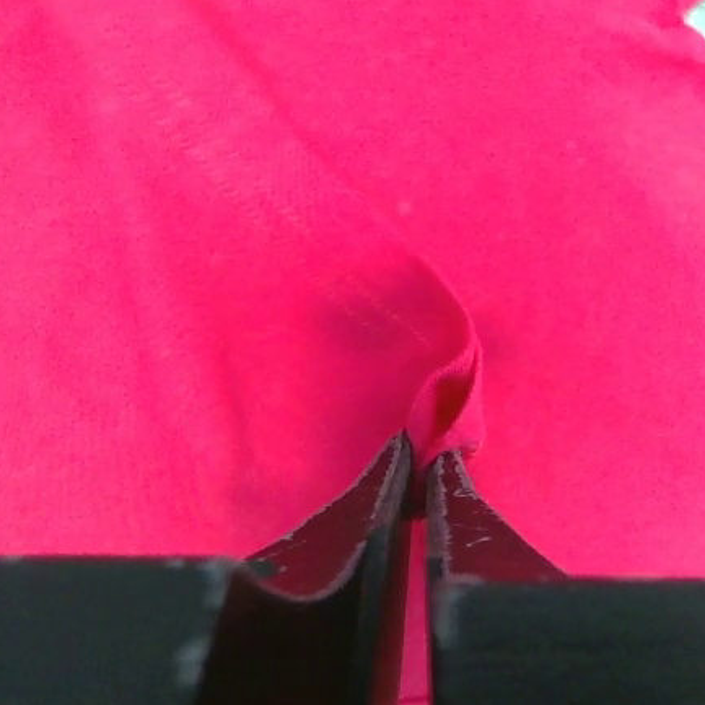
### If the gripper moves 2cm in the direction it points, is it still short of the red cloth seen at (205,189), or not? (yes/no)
Yes.

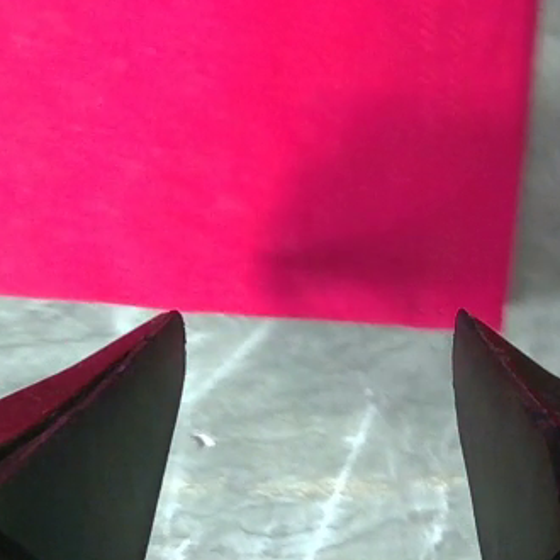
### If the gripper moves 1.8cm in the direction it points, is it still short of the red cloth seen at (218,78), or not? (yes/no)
Yes.

